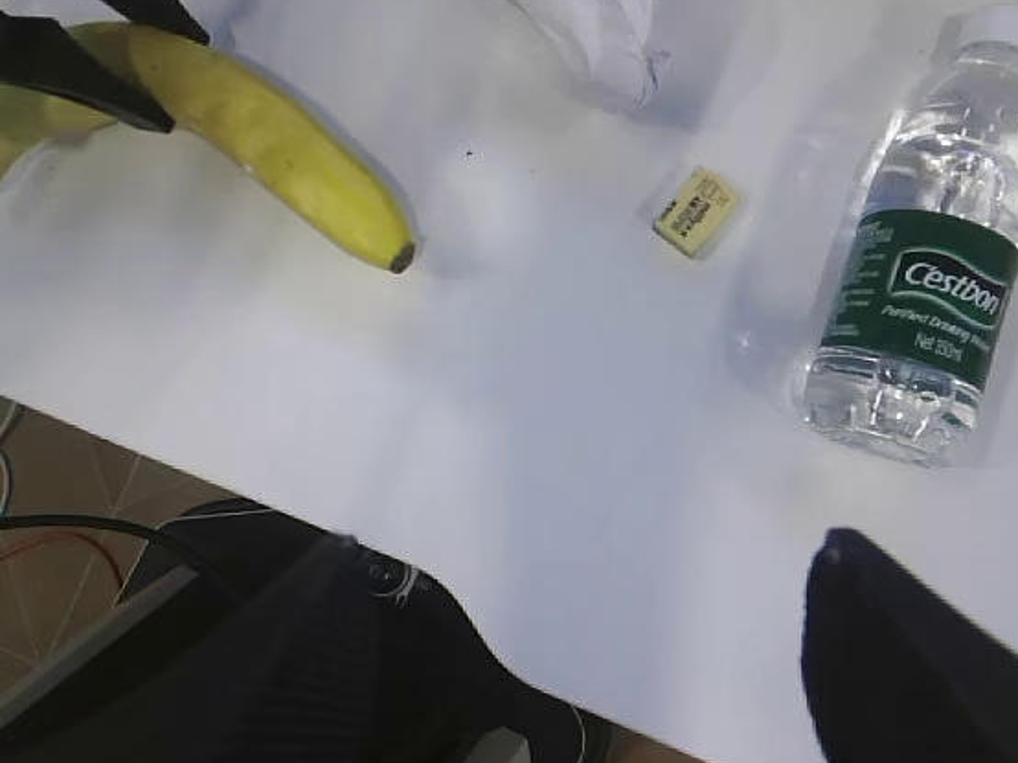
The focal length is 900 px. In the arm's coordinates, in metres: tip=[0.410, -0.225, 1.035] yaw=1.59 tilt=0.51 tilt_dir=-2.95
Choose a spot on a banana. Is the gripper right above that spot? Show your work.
Banana: pixel (217, 100)
Where the gripper would land: (627, 475)
Error right in the picture ~ -0.162 m
Error up in the picture ~ 0.150 m
Picture right, in the arm's axes = (cos(yaw), sin(yaw)) = (cos(1.59), sin(1.59)) = (-0.019, 1.000)
Picture up, in the arm's axes = (-sin(yaw), cos(yaw)) = (-1.000, -0.019)
Move = error right * picture right + error up * picture up = -0.162 * (-0.019, 1.000) + 0.150 * (-1.000, -0.019) = (-0.147, -0.165) m
Goal = tip + move = (0.410, -0.225) + (-0.147, -0.165) = (0.263, -0.390) m
Distance to move = sqrt((-0.147)**2 + (-0.165)**2) = 0.221 m
Lined up (within 0.02 m)? 0.221 >= 0.02, so no
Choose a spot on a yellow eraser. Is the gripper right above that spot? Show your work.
Yellow eraser: pixel (704, 201)
Where the gripper would land: (627, 475)
Error right in the picture ~ 0.032 m
Error up in the picture ~ 0.112 m
Picture right, in the arm's axes = (cos(yaw), sin(yaw)) = (cos(1.59), sin(1.59)) = (-0.019, 1.000)
Picture up, in the arm's axes = (-sin(yaw), cos(yaw)) = (-1.000, -0.019)
Move = error right * picture right + error up * picture up = 0.032 * (-0.019, 1.000) + 0.112 * (-1.000, -0.019) = (-0.113, 0.030) m
Goal = tip + move = (0.410, -0.225) + (-0.113, 0.030) = (0.297, -0.195) m
Distance to move = sqrt((-0.113)**2 + 0.030**2) = 0.117 m
Lined up (within 0.02 m)? 0.117 >= 0.02, so no
